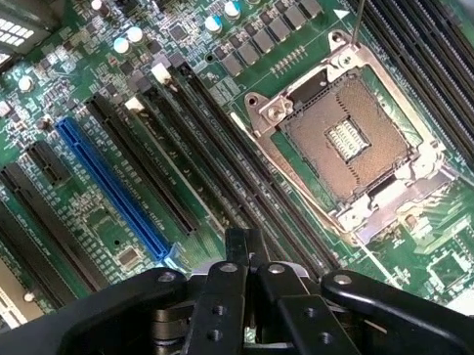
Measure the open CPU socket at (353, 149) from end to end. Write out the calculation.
Actual size: about 8.9 cm
Edge pixels: (299, 78), (402, 212)
Apparent size = sqrt((402 - 299)^2 + (212 - 78)^2) = 169 px
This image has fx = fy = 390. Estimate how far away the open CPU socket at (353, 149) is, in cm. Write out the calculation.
Depth = focal length * actual size / apparent size = 390 * 8.9 / 169 = 20.5 cm
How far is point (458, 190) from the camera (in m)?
0.21
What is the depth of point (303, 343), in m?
0.07
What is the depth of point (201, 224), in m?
0.21
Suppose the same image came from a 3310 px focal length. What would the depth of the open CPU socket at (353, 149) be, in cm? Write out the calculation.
Depth = focal length * actual size / apparent size = 3310 * 8.9 / 169 = 174.3 cm
